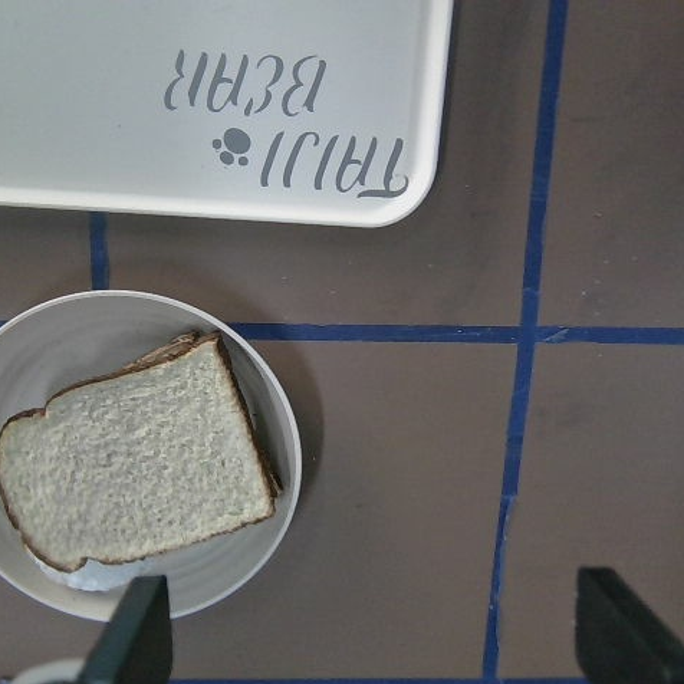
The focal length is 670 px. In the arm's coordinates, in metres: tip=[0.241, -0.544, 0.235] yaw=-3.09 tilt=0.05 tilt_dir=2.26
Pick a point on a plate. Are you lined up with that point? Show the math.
Plate: at (72, 338)
Going straight down, the gripper lands at: (328, 383)
Error right in the picture ≈ -0.145 m
Error up in the picture ≈ 0.032 m
Picture right, in the arm's axes = (cos(yaw), sin(yaw)) = (cos(-3.09), sin(-3.09)) = (-0.999, -0.052)
Picture up, in the arm's axes = (-sin(yaw), cos(yaw)) = (0.052, -0.999)
Move = error right · picture right + error up · picture up = -0.145 · (-0.999, -0.052) + 0.032 · (0.052, -0.999) = (0.147, -0.024) m
New position = tip + move = (0.241, -0.544) + (0.147, -0.024) = (0.388, -0.568) m
Length of the move = √(0.147² + (-0.024)²) = 0.149 m
Lined up (within 0.02 m)? 0.149 ≥ 0.02, so no
